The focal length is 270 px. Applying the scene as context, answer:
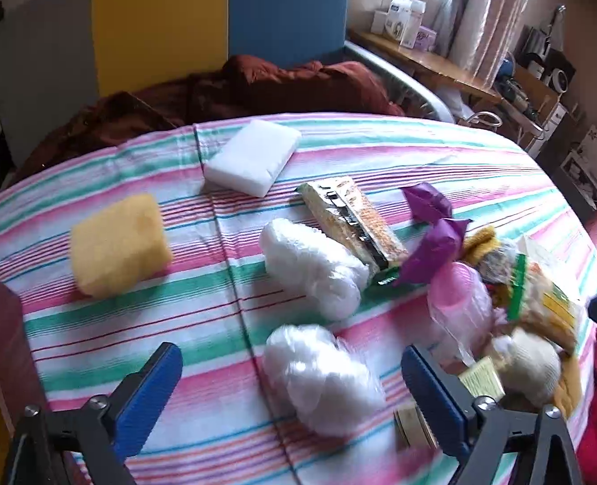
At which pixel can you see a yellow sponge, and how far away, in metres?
(120, 246), 0.134 metres

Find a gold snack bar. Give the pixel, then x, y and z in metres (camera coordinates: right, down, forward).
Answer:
(351, 221), at (0.040, -0.016, 0.201)

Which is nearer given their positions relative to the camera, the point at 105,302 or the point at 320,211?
the point at 105,302

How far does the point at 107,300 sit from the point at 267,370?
11.7cm

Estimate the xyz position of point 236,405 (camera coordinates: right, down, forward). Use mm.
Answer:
(-34, 89, 127)

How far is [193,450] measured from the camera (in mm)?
106

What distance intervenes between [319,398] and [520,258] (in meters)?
0.19

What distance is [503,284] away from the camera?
15.7cm

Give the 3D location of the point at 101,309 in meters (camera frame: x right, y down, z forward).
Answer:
(-0.132, 0.042, 0.144)

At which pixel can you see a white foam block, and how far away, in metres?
[252,157], 0.225 metres

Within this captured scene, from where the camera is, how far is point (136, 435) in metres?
0.06

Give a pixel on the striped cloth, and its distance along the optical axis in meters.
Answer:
(214, 310), 0.159 meters

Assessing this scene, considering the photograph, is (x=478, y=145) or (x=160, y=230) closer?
(x=160, y=230)

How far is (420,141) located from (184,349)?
375 mm

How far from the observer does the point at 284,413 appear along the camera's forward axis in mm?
129

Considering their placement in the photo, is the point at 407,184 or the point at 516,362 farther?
the point at 407,184

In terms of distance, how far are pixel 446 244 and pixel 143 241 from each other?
18.8 centimetres

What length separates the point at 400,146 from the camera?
1.047ft

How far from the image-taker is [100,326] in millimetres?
137

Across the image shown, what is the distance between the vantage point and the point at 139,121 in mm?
408

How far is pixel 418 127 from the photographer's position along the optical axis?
1.218 ft
